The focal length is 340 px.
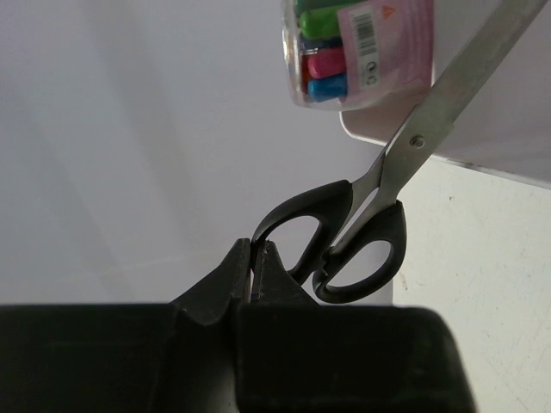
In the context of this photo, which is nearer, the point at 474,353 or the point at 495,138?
the point at 495,138

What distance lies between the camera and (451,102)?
0.10 m

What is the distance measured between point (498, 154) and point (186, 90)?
0.44 metres

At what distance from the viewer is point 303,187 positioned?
1.844 ft

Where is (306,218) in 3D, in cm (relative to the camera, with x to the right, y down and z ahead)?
(6.6, 1.6, 59.5)

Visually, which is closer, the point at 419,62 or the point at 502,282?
the point at 419,62

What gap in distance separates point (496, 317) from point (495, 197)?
11.6cm

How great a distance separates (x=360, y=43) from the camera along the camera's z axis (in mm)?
108

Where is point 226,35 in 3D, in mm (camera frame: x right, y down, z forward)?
(-55, -227, 438)

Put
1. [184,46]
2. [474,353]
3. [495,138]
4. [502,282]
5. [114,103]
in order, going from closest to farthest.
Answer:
[495,138] → [502,282] → [474,353] → [184,46] → [114,103]

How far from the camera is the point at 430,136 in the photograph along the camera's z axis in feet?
0.35

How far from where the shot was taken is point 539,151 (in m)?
0.10

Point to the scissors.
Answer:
[392, 173]

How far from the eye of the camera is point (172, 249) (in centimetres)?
61.6

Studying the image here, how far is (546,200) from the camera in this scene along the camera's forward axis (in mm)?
222

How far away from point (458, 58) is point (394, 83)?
23 millimetres

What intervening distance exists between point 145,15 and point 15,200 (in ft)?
1.21

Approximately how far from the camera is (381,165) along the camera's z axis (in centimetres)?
11.7
